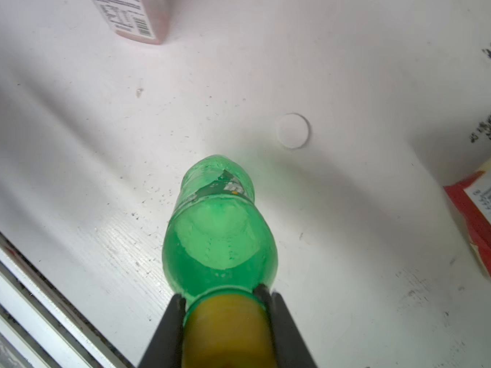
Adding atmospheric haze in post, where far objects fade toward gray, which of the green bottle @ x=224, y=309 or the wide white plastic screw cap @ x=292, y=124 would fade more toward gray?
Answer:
the wide white plastic screw cap
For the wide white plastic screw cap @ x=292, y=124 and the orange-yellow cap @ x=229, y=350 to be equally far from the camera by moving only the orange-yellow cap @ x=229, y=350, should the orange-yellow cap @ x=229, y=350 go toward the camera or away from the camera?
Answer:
away from the camera
